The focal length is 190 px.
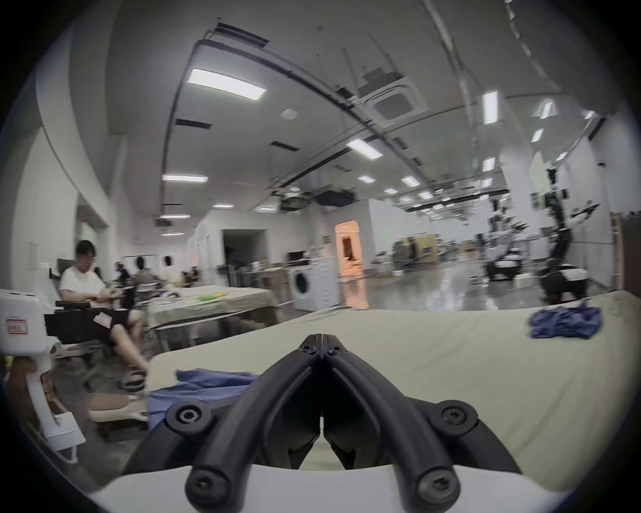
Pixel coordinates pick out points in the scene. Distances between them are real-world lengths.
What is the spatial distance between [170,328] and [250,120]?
4652 millimetres

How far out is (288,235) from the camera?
24.754ft

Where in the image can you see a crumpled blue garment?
[564, 324]

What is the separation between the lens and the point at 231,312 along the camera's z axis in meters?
1.541

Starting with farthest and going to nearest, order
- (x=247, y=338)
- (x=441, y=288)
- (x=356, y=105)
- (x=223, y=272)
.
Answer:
(x=223, y=272), (x=441, y=288), (x=356, y=105), (x=247, y=338)

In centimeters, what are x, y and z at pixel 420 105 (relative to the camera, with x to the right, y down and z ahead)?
(177.3, -269.8, 243.8)

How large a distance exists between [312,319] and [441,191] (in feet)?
26.680

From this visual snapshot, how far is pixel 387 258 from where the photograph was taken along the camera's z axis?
657.5cm

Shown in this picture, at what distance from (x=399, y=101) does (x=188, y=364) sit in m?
4.019

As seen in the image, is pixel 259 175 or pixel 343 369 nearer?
pixel 343 369

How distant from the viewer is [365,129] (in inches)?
165.88

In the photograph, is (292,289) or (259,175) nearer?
(292,289)

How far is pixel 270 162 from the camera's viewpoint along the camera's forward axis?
5.502m

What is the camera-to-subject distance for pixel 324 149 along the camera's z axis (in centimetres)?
519.0

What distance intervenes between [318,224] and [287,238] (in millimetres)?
1351

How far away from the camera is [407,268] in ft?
20.691

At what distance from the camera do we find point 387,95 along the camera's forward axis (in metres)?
2.304

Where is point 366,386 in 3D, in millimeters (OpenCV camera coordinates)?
(18, 50, 62)
